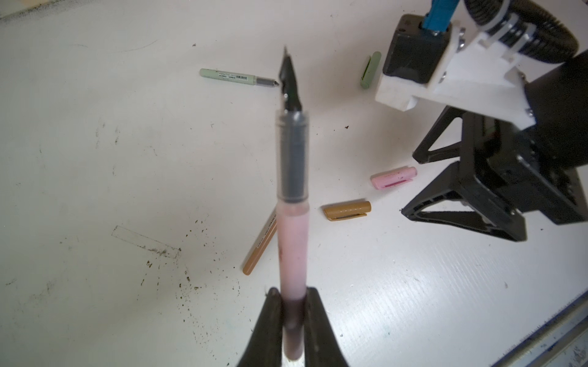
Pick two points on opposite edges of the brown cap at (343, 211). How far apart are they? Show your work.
Actual size ≈ 5.6 cm
Opposite edges: (325, 213), (371, 208)
Size in pixels = sqrt((371 - 325)^2 + (213 - 208)^2) = 46 px
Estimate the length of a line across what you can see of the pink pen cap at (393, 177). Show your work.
Actual size ≈ 6.1 cm
Opposite edges: (372, 183), (416, 171)
Size in pixels = sqrt((416 - 372)^2 + (183 - 171)^2) = 46 px
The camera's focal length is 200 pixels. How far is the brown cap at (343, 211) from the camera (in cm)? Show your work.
Distance = focal length * actual size / size in pixels = 200 * 5.6 / 46 = 24.3 cm
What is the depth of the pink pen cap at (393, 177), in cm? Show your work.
Distance = focal length * actual size / size in pixels = 200 * 6.1 / 46 = 26.5 cm
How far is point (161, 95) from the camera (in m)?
0.291
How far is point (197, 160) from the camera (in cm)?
26.7
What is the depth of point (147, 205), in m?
0.252
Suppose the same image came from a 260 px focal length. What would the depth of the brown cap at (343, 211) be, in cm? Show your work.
Distance = focal length * actual size / size in pixels = 260 * 5.6 / 46 = 31.7 cm
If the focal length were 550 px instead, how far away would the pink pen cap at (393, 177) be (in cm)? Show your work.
Distance = focal length * actual size / size in pixels = 550 * 6.1 / 46 = 72.9 cm
